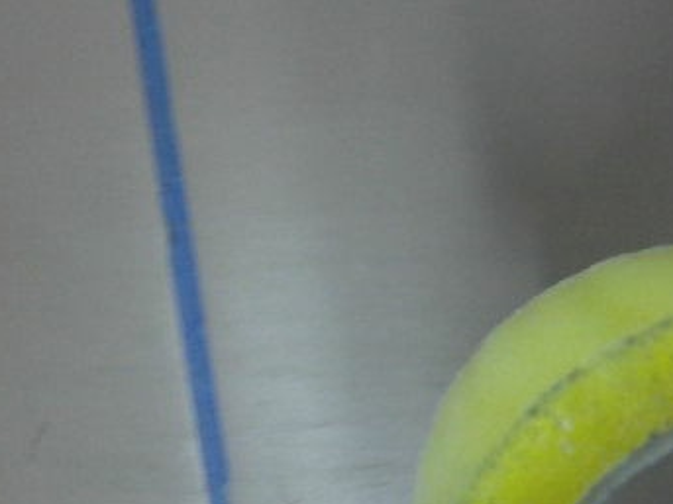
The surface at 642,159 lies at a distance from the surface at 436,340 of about 4 in.
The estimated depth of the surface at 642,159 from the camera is 12 in.
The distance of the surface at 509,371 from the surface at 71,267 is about 9 in.
